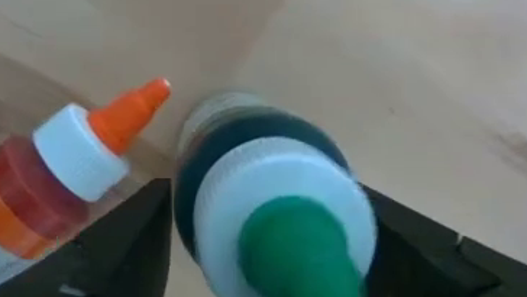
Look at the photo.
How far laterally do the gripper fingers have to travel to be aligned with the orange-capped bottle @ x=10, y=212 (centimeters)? About 6.7 cm left.
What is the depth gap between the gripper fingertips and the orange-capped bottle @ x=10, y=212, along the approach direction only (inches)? 0.6 in in the pointing direction.
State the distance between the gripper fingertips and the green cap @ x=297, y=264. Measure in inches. 1.9 in away.
